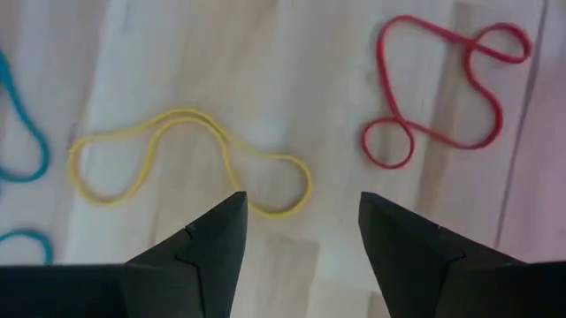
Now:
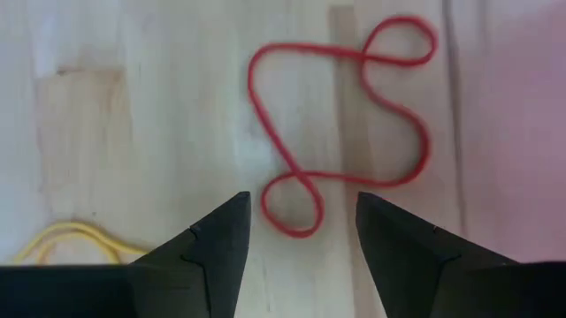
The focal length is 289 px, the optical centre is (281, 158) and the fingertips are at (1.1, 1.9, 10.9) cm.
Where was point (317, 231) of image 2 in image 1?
[405, 165]
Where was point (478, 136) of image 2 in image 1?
[537, 128]
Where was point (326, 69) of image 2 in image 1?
[441, 47]
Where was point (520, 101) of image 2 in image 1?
out of view
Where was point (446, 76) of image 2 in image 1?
[527, 78]
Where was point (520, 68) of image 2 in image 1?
out of view
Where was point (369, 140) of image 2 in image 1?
[455, 109]
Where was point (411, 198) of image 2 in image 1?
[473, 163]
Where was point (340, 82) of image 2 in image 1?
[448, 60]
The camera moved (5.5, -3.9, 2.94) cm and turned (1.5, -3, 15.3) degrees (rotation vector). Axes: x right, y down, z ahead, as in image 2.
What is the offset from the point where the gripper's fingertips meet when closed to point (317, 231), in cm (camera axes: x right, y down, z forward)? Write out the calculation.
In image 1: (405, 165)
Lens distortion: small
Corrected for the turn = (405, 165) rotated by (-1.5, 3, -15.3) degrees = (421, 137)
Shift in x = 421 - 317 = 104 px
Pixels from centre = 421 - 281 = 140 px
Depth = (focal length * move right - pixels from centre * move ahead) / shift = (289 * 5.5 - 140 * 2.94) / 104 = (1589.5 - 411.6) / 104 = 1177.9 / 104 = 11.3 cm
Right of the camera = (x - centre x) * depth / focal length = (317 - 281) * 11.3 / 289 = 1.4 cm
Down from the camera = (y - centre y) * depth / focal length = (231 - 158) * 11.3 / 289 = 2.9 cm
From the fingertips = (right, down, depth) - fingertips = (1.4, 2.9, 11.3) - (1.1, 1.9, 10.9) = (0.3, 1.0, 0.4) cm
Would the fingertips close on that exact spot? maybe
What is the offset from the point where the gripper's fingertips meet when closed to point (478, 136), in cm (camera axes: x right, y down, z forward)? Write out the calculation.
In image 1: (537, 128)
Lens distortion: small
Corrected for the turn = (537, 128) rotated by (-1.5, 3, -15.3) degrees = (547, 63)
Shift in y = 63 - 136 = -73 px
Pixels from centre = 63 - 158 = -95 px
Depth = (focal length * move down - pixels from centre * move ahead) / shift = (289 * (-3.9) - (-95) * 2.94) / (-73) = (-1127.1 - (-279.3)) / (-73) = -847.8 / (-73) = 11.6 cm
Right of the camera = (x - centre x) * depth / focal length = (478 - 281) * 11.6 / 289 = 7.9 cm
Down from the camera = (y - centre y) * depth / focal length = (136 - 158) * 11.6 / 289 = -0.9 cm
From the fingertips = (right, down, depth) - fingertips = (7.9, -0.9, 11.6) - (1.1, 1.9, 10.9) = (6.8, -2.8, 0.7) cm
Would the fingertips close on that exact spot? no
